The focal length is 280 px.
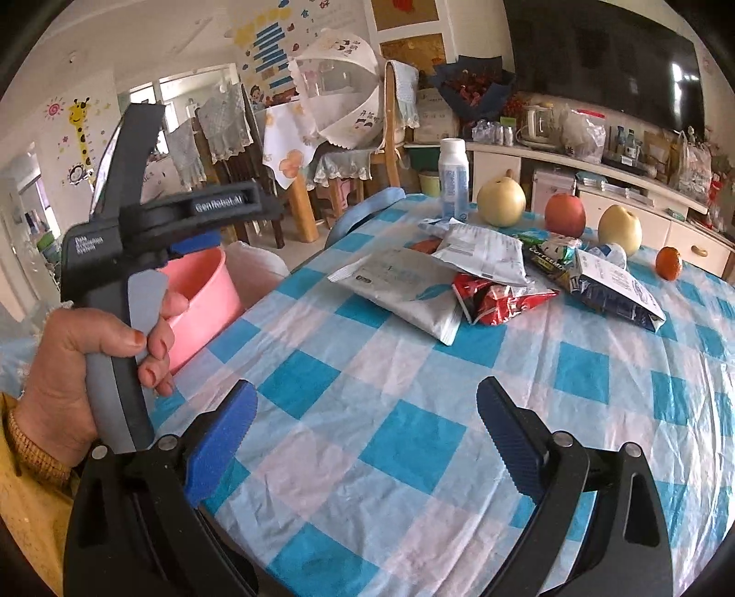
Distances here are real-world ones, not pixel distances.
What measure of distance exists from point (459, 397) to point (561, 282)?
194mm

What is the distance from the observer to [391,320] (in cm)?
27.3

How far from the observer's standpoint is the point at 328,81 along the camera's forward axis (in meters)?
1.126

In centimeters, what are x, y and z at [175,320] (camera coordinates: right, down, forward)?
(-19.8, 1.7, 23.9)

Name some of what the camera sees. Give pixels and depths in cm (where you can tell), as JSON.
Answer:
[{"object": "grey mailer bag", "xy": [404, 294], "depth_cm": 27.6}, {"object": "dark carton", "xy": [615, 290]}, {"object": "red snack wrapper", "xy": [495, 296], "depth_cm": 23.6}]

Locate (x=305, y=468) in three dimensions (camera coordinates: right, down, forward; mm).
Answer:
(-44, 113, 167)

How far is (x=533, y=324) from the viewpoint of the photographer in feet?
0.784

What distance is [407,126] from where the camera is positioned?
127.2cm

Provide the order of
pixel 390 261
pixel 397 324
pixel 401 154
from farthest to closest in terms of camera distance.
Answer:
pixel 401 154 → pixel 390 261 → pixel 397 324

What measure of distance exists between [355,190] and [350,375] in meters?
1.832

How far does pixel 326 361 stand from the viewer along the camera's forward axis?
0.797 ft

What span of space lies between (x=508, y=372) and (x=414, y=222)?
30.9cm

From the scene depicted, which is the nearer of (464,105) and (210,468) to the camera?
(210,468)

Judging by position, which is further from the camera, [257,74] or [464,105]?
[257,74]

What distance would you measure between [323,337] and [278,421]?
0.307 feet

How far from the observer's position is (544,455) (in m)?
0.060

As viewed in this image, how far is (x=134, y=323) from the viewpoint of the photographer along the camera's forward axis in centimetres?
12.2

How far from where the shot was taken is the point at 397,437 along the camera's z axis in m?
0.178
